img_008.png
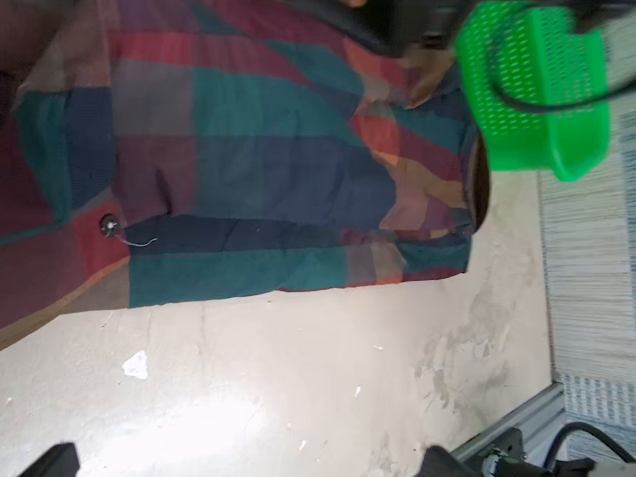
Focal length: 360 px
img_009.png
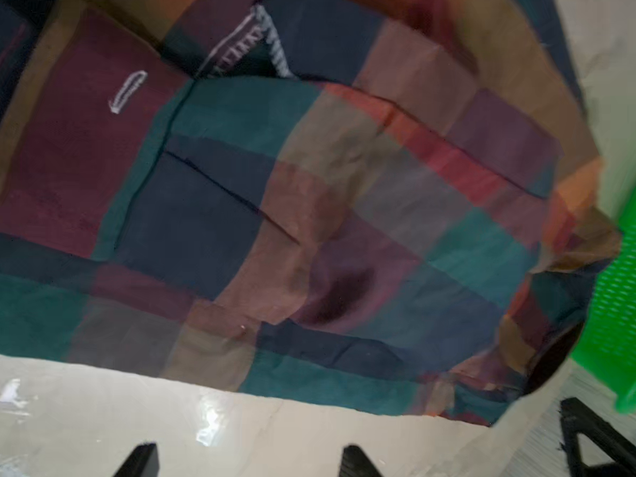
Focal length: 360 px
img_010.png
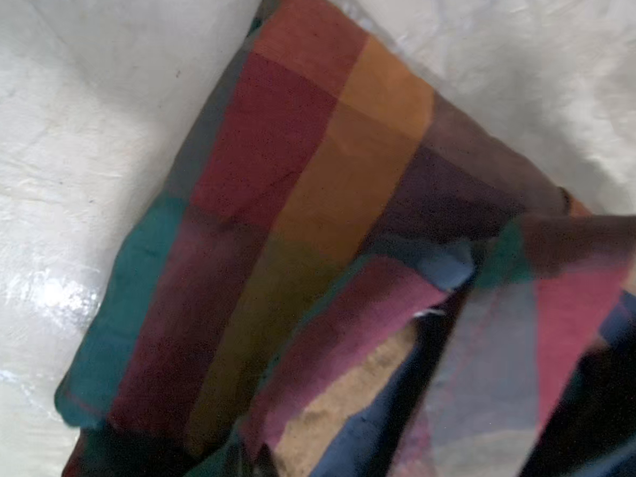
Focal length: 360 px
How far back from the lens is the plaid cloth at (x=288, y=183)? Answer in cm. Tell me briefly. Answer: 13.5 cm from the camera.
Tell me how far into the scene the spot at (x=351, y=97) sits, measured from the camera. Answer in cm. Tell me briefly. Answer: Close to 13.9 cm.
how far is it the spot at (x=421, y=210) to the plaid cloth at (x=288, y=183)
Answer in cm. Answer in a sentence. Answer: I get 5.4 cm.
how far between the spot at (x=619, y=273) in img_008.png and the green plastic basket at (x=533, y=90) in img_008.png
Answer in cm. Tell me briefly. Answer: Somewhere around 38.9 cm.
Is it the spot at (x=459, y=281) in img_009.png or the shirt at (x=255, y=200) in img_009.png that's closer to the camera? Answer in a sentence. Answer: The shirt at (x=255, y=200) in img_009.png is nearer the lens.
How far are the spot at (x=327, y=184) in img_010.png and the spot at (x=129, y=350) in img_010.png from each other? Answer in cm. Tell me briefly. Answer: approx 9.8 cm
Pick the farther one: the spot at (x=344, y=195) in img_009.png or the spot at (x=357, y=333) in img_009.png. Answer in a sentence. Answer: It's the spot at (x=357, y=333) in img_009.png.
